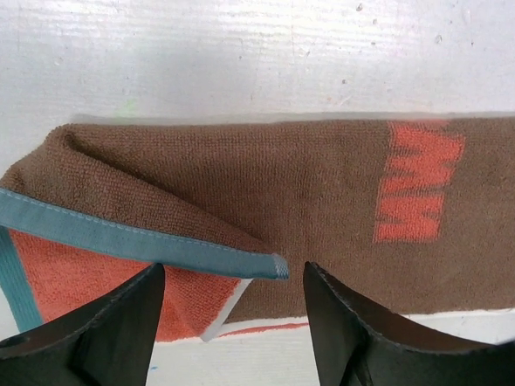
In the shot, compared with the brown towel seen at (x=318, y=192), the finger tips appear lower.
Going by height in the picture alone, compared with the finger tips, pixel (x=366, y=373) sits lower.
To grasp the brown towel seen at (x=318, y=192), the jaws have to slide right.
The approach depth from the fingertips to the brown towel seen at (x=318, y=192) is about 1.7 inches.
